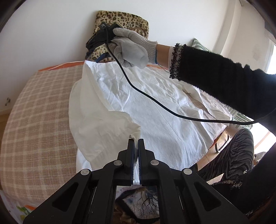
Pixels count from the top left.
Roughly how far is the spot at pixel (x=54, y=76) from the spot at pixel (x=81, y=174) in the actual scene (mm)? approx 467 millimetres
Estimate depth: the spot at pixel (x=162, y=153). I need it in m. Somewhere near 0.221 metres.
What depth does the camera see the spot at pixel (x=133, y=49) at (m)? It's roughly 0.211 metres from the lens.
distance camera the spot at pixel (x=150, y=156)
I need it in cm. Somewhere near 8.9 centimetres.
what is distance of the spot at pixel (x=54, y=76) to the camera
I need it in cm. I'd say 33.7 centimetres.
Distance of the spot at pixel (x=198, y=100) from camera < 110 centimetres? yes
